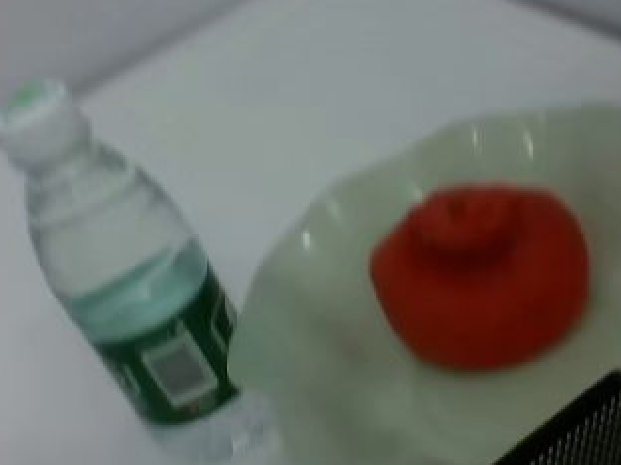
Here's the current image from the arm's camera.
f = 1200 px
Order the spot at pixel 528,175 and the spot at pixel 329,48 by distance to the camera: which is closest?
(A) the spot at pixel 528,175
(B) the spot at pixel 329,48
A

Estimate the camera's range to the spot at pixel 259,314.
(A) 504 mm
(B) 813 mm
A

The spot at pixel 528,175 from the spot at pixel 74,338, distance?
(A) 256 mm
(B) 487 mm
A

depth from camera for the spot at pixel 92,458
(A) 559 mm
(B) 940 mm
A

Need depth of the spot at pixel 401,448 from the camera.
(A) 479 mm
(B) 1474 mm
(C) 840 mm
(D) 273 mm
A

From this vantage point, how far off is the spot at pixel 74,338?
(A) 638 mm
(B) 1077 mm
A

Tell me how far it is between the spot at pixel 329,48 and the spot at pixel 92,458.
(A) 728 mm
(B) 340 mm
B

